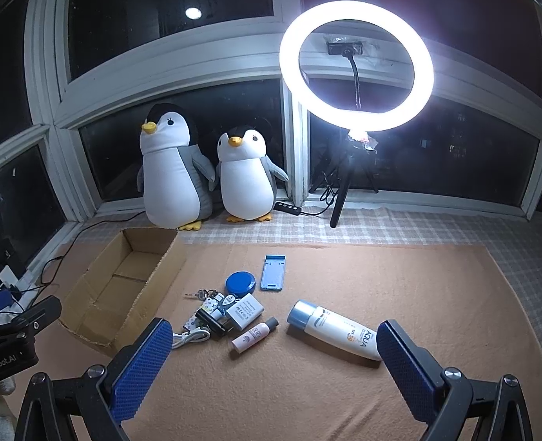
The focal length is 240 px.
Q1. Of point (321, 283) and point (337, 97), which has the smaller depth? Answer in a sentence.
A1. Point (321, 283) is closer to the camera.

Q2. Please report the distance between the lens and point (164, 202). Use cm. Tell me briefly.
A2. Somewhere near 50.9 cm.

Q3. Quick check: how far is point (148, 110) from point (120, 263) in cm? Tell me briefly.
A3. Estimated: 39.6 cm.

Q4. Which of the two, point (473, 185) or point (120, 263), is further from the camera? Answer in a sentence.
A4. My answer is point (473, 185).

Q5. Quick one: point (363, 246) or point (148, 110), which is farther out from the camera? Answer in a sentence.
A5. That's point (148, 110).

Q6. Length of the straight line joining point (164, 202) and point (473, 185) in cm? Answer in a sentence.
A6. It comes to 87.2 cm.

